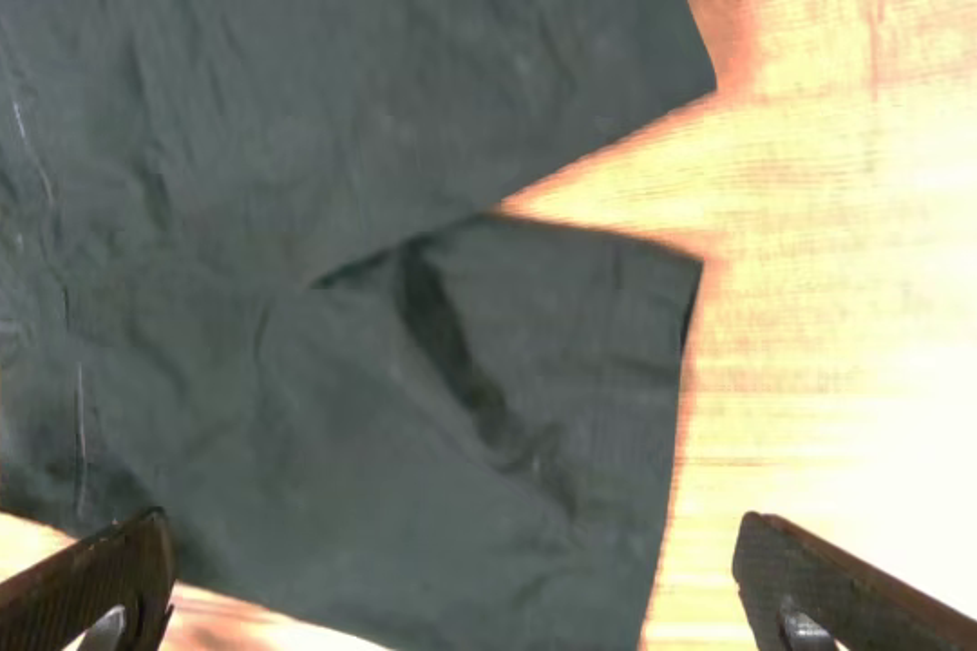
**How far past the fingertips, in the pointing direction, is the dark fabric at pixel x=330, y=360? A rough figure will do. Say it as you would aloud.**
Twenty-five centimetres

**My fingers vs the dark fabric: how far apart, left to right? A rough figure will do. Say it as you would aloud.**
Left by nine centimetres

